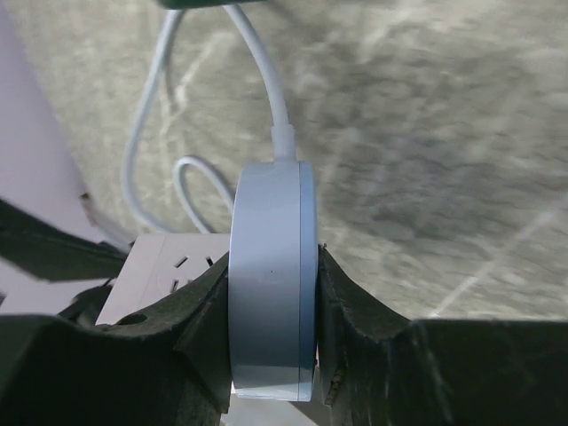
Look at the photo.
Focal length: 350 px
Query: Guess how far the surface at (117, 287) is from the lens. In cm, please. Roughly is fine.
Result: 15 cm
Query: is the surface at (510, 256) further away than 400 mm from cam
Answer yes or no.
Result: no
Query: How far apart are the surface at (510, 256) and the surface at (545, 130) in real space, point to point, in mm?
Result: 65 mm
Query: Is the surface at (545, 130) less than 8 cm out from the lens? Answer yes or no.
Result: no
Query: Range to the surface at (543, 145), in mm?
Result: 140 mm
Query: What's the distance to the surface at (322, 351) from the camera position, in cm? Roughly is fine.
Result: 11 cm
